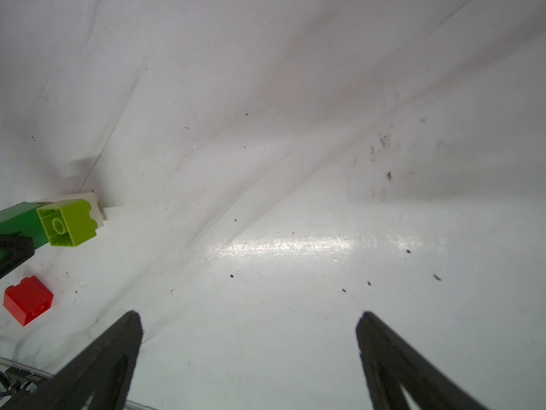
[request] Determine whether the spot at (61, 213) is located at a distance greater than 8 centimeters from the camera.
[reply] Yes.
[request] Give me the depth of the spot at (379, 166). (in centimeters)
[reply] 13.6 centimeters.
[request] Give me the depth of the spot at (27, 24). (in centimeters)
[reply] 15.8 centimeters.
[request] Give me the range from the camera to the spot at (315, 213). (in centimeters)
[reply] 15.4 centimeters.
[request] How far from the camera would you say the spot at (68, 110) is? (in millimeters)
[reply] 175 millimeters.
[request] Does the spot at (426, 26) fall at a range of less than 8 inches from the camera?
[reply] Yes.
